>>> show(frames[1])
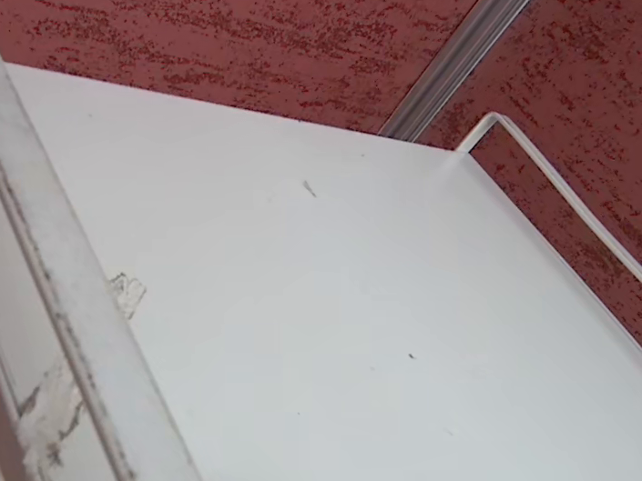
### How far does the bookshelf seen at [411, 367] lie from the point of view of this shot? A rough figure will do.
About 176 mm

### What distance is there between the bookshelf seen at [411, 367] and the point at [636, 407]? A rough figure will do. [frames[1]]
About 127 mm

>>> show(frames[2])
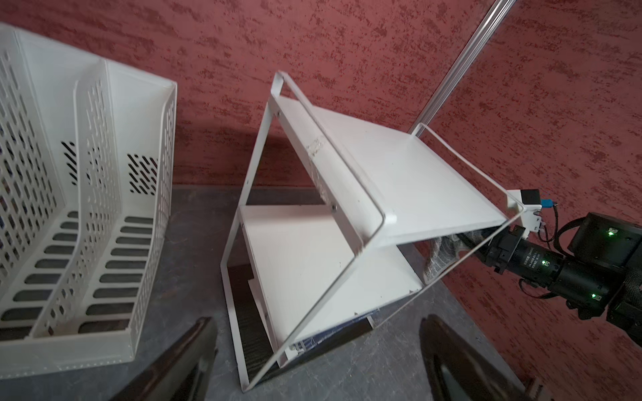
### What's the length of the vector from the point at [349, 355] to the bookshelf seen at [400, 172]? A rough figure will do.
About 370 mm

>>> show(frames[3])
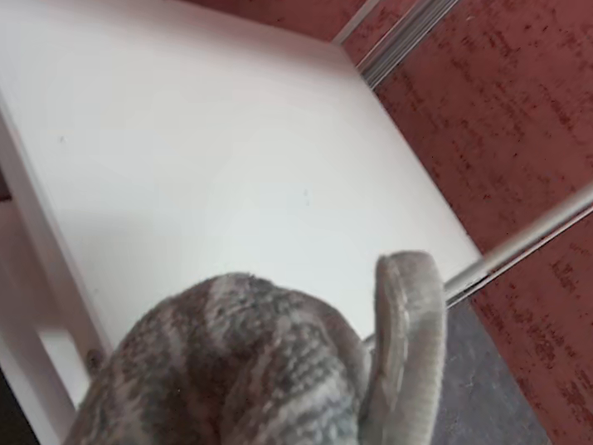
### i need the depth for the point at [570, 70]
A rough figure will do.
About 738 mm

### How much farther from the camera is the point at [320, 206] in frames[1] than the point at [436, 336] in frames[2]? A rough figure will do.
120 mm

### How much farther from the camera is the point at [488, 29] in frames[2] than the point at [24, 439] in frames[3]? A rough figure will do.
379 mm

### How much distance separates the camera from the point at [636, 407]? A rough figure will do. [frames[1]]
About 258 mm

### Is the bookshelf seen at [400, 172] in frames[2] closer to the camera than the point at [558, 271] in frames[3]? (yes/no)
Yes

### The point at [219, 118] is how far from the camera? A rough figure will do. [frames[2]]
About 517 mm

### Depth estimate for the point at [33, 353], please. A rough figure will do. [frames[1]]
About 98 mm

